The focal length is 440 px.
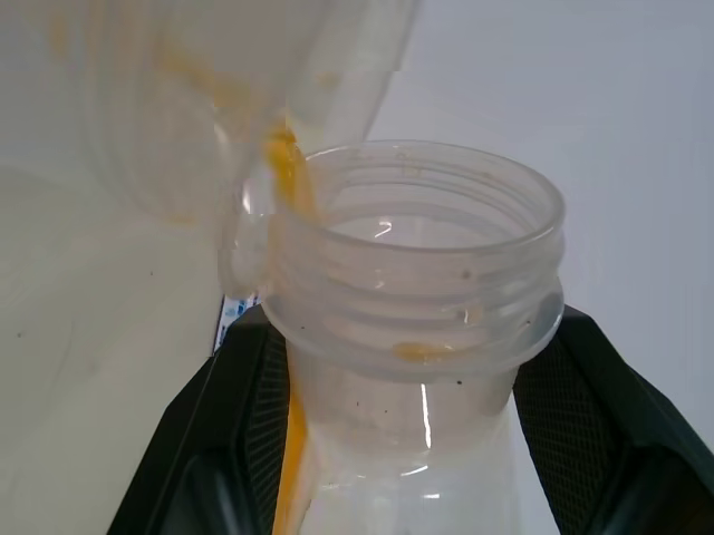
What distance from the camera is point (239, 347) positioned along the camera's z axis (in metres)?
0.071

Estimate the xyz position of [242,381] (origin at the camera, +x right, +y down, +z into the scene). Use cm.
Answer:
(-1.6, 1.7, 6.5)

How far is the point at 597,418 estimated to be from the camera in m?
0.064

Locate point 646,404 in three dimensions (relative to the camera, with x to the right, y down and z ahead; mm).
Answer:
(42, 20, 63)

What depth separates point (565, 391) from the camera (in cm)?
7.1

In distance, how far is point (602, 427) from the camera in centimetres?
6.2

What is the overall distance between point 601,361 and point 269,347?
0.053 meters

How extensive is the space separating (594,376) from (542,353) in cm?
1.0

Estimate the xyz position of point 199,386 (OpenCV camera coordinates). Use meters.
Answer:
(-0.023, 0.018, 0.066)

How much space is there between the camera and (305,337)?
0.075 metres

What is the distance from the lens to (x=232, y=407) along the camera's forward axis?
2.45 inches

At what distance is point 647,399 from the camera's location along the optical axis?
63 mm

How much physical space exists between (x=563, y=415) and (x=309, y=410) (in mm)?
48

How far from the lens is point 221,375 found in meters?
0.067

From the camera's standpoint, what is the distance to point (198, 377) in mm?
67
